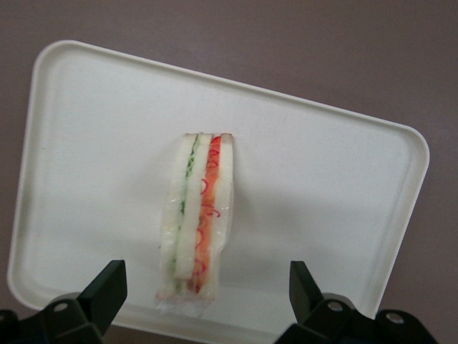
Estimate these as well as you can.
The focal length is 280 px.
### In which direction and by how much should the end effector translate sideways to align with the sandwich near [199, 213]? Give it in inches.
left 0.4in

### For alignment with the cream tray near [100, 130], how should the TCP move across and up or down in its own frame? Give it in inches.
left 4.4in, up 3.1in

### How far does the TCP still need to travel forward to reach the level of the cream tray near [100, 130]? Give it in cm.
11.8cm

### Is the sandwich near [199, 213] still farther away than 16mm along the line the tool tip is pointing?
yes

